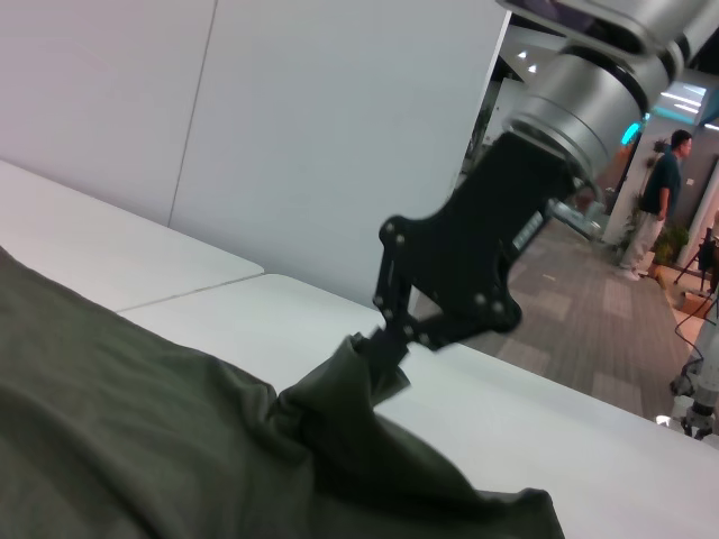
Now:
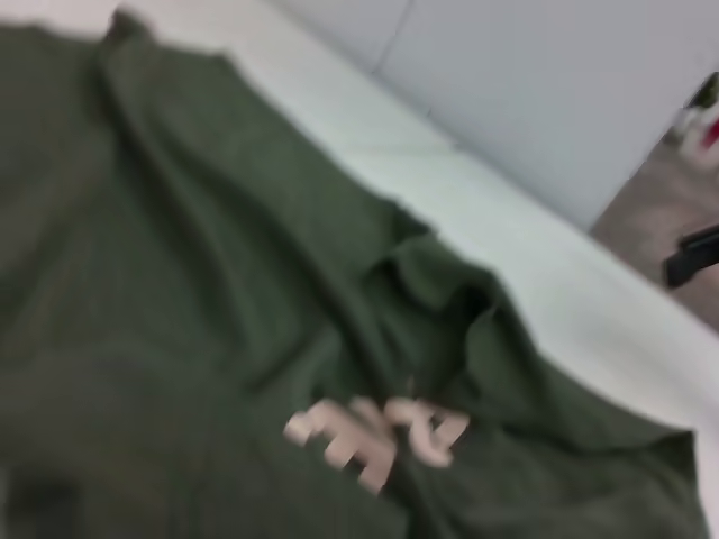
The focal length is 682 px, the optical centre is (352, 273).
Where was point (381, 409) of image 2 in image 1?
out of view
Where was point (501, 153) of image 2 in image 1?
[310, 266]
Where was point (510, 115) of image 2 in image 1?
[306, 229]
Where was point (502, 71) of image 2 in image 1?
[286, 192]
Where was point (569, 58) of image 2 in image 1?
[341, 167]
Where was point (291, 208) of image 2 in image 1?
[74, 395]
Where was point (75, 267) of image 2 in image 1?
out of view
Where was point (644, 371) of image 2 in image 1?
[491, 441]
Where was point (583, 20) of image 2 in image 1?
[342, 131]
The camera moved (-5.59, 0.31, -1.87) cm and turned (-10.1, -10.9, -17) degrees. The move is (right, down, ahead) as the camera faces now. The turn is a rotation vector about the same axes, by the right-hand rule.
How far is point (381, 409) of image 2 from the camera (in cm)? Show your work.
Same point in image 1: out of view, so can't triangulate
Depth by eye ~ 37.9 cm
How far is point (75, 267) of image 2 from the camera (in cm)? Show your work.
Same point in image 1: out of view, so can't triangulate
Depth by eye ~ 35.7 cm
